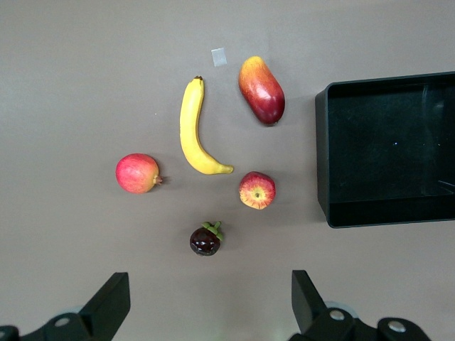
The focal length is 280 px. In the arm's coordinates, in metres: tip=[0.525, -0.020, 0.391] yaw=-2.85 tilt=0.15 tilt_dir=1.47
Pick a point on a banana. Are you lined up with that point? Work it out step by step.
Banana: pixel (200, 159)
Going straight down, the gripper lands at: (236, 160)
Error right in the image ≈ -0.066 m
Error up in the image ≈ 0.008 m
Image right, in the arm's axes = (cos(yaw), sin(yaw)) = (cos(-2.85), sin(-2.85)) = (-0.958, -0.287)
Image up, in the arm's axes = (-sin(yaw), cos(yaw)) = (0.287, -0.958)
Move = error right × image right + error up × image up = -0.066 × (-0.958, -0.287) + 0.008 × (0.287, -0.958) = (0.066, 0.011) m
Goal = tip + move = (0.525, -0.020) + (0.066, 0.011) = (0.591, -0.009) m
Distance to move = √(0.066² + 0.011²) = 0.067 m
Lined up (within 0.02 m)? 0.067 ≥ 0.02, so no
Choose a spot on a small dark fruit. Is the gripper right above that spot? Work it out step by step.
Small dark fruit: pixel (206, 239)
Going straight down, the gripper lands at: (236, 160)
Error right in the image ≈ -0.058 m
Error up in the image ≈ -0.147 m
Image right, in the arm's axes = (cos(yaw), sin(yaw)) = (cos(-2.85), sin(-2.85)) = (-0.958, -0.287)
Image up, in the arm's axes = (-sin(yaw), cos(yaw)) = (0.287, -0.958)
Move = error right × image right + error up × image up = -0.058 × (-0.958, -0.287) + (-0.147) × (0.287, -0.958) = (0.013, 0.157) m
Goal = tip + move = (0.525, -0.020) + (0.013, 0.157) = (0.538, 0.137) m
Distance to move = √(0.013² + 0.157²) = 0.158 m
Lined up (within 0.02 m)? 0.158 ≥ 0.02, so no
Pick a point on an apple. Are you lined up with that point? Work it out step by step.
Apple: pixel (257, 188)
Going straight down, the gripper lands at: (236, 160)
Error right in the image ≈ 0.040 m
Error up in the image ≈ -0.041 m
Image right, in the arm's axes = (cos(yaw), sin(yaw)) = (cos(-2.85), sin(-2.85)) = (-0.958, -0.287)
Image up, in the arm's axes = (-sin(yaw), cos(yaw)) = (0.287, -0.958)
Move = error right × image right + error up × image up = 0.040 × (-0.958, -0.287) + (-0.041) × (0.287, -0.958) = (-0.050, 0.028) m
Goal = tip + move = (0.525, -0.020) + (-0.050, 0.028) = (0.475, 0.008) m
Distance to move = √((-0.050)² + 0.028²) = 0.057 m
Lined up (within 0.02 m)? 0.057 ≥ 0.02, so no
